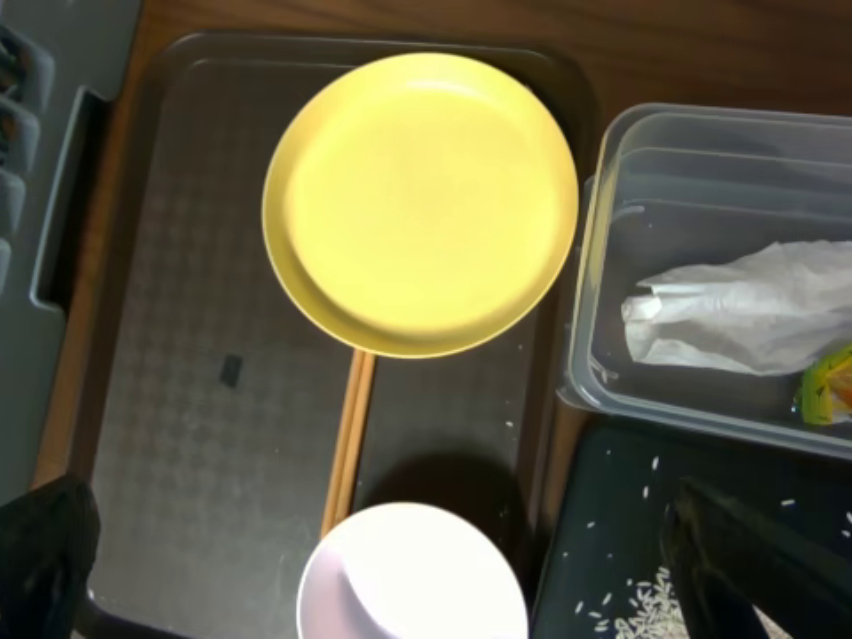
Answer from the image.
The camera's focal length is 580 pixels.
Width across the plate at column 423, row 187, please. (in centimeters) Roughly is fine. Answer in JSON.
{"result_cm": 19}
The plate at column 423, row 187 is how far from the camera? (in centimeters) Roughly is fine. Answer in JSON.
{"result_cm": 36}
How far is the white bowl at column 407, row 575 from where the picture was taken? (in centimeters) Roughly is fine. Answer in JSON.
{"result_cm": 34}
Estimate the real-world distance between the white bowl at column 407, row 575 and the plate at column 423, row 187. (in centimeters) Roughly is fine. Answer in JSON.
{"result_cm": 23}
